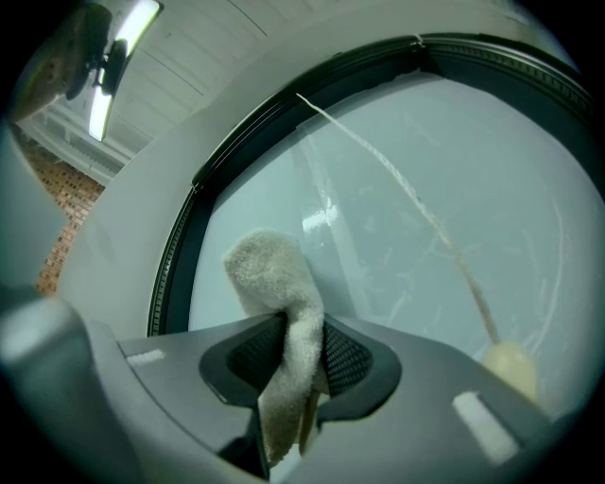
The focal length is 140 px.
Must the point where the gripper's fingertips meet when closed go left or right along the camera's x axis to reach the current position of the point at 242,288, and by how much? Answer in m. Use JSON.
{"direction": "left", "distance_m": 0.039}

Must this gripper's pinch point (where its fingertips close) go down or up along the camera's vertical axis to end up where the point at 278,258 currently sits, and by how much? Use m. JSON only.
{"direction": "up", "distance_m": 0.040}

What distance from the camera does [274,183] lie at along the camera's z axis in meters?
0.271

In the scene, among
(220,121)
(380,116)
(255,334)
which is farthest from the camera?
(220,121)

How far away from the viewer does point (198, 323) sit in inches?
9.41

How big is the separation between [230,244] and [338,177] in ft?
0.784

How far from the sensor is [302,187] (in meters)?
0.214

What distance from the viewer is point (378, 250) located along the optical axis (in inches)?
4.61

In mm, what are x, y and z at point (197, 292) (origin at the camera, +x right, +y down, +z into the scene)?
(-263, 129, 294)

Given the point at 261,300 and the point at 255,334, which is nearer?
the point at 255,334

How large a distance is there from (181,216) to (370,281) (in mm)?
515

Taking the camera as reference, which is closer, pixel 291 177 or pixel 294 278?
pixel 294 278

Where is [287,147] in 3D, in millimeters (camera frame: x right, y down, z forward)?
(-39, -229, 316)

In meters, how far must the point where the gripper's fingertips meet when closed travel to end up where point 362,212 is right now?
0.112

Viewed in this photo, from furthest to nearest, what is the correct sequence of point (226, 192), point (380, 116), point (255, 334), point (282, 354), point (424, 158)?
point (226, 192)
point (380, 116)
point (424, 158)
point (282, 354)
point (255, 334)

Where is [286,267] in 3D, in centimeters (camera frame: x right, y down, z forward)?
(-1.2, 2.0, 10.1)

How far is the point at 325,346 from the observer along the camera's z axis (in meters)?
0.091

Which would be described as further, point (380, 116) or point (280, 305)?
point (380, 116)

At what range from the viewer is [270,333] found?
0.265 ft

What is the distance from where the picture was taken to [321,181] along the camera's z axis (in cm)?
19.5

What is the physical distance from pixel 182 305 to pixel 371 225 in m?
0.441

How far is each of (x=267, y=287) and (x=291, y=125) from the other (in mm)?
439

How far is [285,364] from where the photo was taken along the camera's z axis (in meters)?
0.089

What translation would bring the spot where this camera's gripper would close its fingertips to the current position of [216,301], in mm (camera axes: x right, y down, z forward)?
(-151, 58, 120)

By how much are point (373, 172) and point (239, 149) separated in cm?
41.0

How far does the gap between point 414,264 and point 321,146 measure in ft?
0.809

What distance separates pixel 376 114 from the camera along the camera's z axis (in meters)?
0.192
